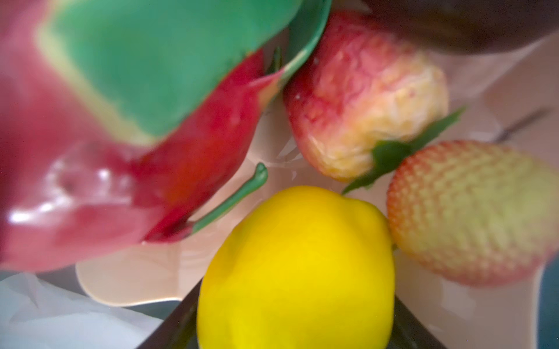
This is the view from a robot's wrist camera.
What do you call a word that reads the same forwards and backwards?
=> A word that reads the same in both directions is called a palindrome.
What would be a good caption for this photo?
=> A close-up of colorful fruit, possibly artificial, on a pale peach tray.
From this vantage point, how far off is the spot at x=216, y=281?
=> 6.9 centimeters.
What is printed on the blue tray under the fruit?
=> The tray is pale peach, not blue, and no print is visible.
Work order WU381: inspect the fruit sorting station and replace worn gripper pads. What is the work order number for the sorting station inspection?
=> The work order number is WU381.
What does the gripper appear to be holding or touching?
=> It appears to have its dark fingers around a yellow, lemon-like fruit.
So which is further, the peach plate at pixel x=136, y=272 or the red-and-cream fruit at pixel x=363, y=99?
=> The peach plate.
